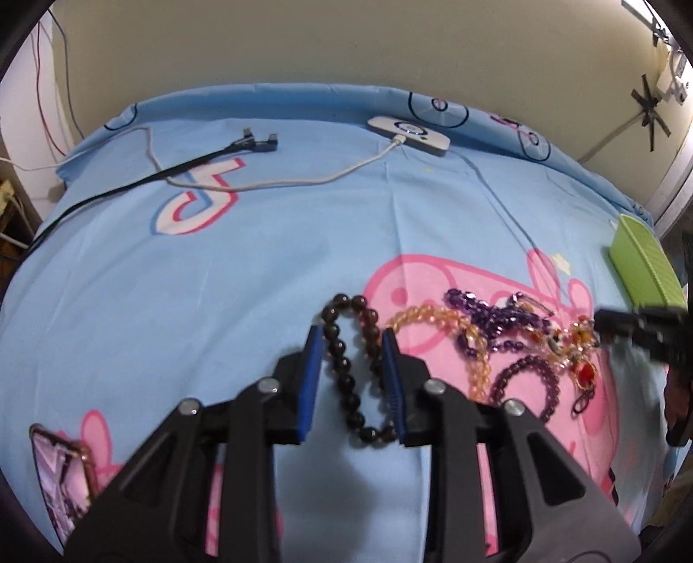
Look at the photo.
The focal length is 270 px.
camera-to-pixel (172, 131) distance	23.8 cm.
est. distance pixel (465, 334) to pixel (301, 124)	26.4 cm.
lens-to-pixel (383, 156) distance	24.1 cm.
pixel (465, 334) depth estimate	14.6 cm.
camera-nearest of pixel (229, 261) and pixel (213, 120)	Pixel (229, 261).
